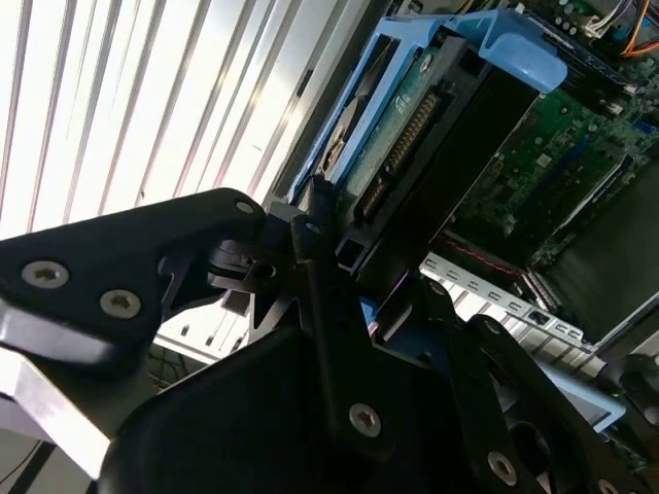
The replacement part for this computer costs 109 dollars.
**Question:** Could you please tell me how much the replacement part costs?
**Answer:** 109 dollars

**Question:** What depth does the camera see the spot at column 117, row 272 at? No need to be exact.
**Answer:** 7 cm

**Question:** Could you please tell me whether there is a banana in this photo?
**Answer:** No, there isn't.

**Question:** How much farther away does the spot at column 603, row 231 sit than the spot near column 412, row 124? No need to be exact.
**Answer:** 35 cm

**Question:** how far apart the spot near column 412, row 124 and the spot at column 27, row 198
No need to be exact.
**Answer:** 57 cm

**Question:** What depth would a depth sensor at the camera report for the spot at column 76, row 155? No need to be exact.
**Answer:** 49 cm

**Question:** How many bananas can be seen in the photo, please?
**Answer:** None

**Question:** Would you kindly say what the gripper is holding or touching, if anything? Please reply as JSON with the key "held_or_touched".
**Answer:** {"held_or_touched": "a black drive-like part with a blue plastic frame"}

